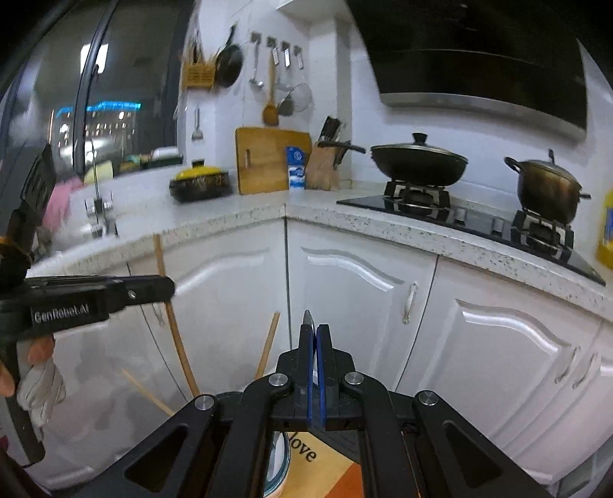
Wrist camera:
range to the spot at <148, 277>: 14.4 cm
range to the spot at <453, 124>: 69.3 cm
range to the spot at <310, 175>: 97.2 cm
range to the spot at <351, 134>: 101.6 cm
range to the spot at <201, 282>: 55.4 cm
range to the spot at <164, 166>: 82.1 cm
